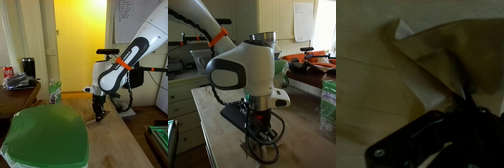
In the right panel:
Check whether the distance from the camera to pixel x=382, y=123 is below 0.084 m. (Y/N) N
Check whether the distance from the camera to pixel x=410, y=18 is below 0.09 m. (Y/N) N
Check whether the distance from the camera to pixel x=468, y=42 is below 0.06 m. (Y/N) N
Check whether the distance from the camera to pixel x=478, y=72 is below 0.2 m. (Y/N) Y
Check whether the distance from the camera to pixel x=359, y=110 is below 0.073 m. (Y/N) N
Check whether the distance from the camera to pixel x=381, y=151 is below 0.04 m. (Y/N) N
